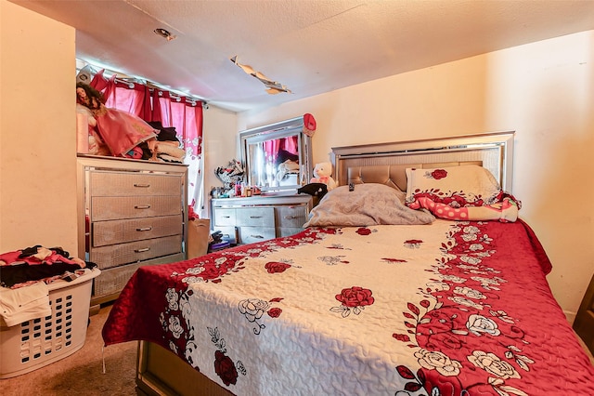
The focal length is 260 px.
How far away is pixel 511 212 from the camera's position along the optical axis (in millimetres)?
1658

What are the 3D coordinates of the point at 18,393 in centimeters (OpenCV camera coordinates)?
(-128, 90, 118)

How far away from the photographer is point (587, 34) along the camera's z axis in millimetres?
1902

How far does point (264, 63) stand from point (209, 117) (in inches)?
60.1

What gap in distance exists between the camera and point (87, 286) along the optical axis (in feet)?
5.27

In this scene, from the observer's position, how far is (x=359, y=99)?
9.39 feet

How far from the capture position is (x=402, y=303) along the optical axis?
67 centimetres

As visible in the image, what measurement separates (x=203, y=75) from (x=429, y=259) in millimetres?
2678

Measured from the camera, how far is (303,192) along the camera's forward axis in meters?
2.65

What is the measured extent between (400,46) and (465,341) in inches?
89.5

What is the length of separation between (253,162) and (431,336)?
3.43 m

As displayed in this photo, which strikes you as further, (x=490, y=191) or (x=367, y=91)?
(x=367, y=91)

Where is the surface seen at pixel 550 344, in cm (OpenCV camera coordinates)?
(50, 29, 50)

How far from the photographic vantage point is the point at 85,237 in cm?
194

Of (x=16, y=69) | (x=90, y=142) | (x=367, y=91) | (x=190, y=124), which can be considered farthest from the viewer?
(x=190, y=124)

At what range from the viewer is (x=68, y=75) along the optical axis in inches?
74.3

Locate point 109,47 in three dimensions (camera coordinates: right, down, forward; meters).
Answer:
(-1.55, -1.24, 2.12)

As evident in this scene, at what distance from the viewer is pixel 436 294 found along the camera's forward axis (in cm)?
73

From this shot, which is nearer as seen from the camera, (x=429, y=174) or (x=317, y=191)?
(x=429, y=174)

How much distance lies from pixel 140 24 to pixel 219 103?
1.71 meters

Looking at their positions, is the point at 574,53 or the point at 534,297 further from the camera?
the point at 574,53

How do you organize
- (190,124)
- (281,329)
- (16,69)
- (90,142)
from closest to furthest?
1. (281,329)
2. (16,69)
3. (90,142)
4. (190,124)

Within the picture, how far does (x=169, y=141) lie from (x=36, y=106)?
102 cm
